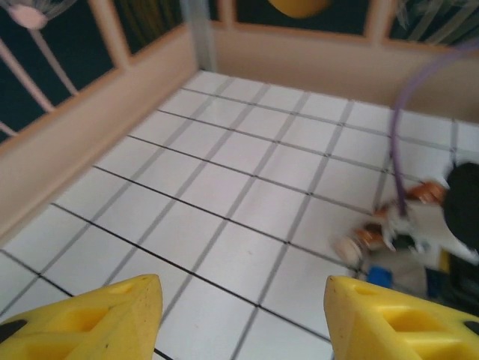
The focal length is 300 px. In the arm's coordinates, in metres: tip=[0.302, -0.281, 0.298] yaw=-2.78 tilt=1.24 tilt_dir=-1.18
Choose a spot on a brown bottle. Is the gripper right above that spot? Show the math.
Brown bottle: pixel (372, 237)
Spot straight below the gripper: below the picture
Error right in the picture ≈ 0.151 m
Error up in the picture ≈ 0.177 m
Picture right, in the arm's axes = (cos(yaw), sin(yaw)) = (cos(-2.78), sin(-2.78)) = (-0.935, -0.354)
Picture up, in the arm's axes = (-sin(yaw), cos(yaw)) = (0.354, -0.935)
Move = error right × picture right + error up × picture up = 0.151 × (-0.935, -0.354) + 0.177 × (0.354, -0.935) = (-0.079, -0.219) m
New position = tip + move = (0.302, -0.281) + (-0.079, -0.219) = (0.223, -0.500) m
Distance to move = √((-0.079)² + (-0.219)²) = 0.233 m
Lined up (within 0.02 m)? 0.233 ≥ 0.02, so no
